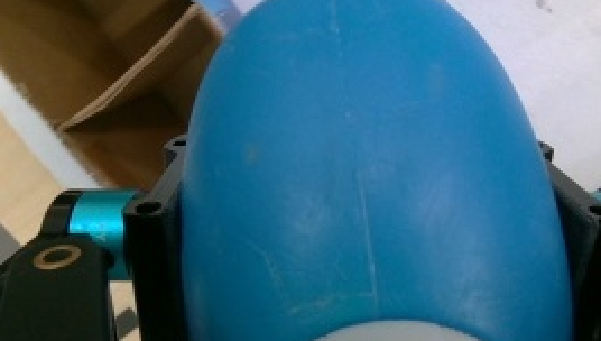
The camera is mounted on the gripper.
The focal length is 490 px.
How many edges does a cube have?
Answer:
Twelve
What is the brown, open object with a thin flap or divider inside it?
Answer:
A cardboard box
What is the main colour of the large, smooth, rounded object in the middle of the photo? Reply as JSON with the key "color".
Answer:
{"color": "blue"}
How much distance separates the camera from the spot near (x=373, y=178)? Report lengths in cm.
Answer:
~7.1 cm
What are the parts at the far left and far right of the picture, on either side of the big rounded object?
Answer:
The gripper's fingers
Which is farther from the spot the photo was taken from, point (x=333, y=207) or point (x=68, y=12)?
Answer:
point (x=68, y=12)
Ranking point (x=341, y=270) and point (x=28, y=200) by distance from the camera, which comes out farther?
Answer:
point (x=28, y=200)
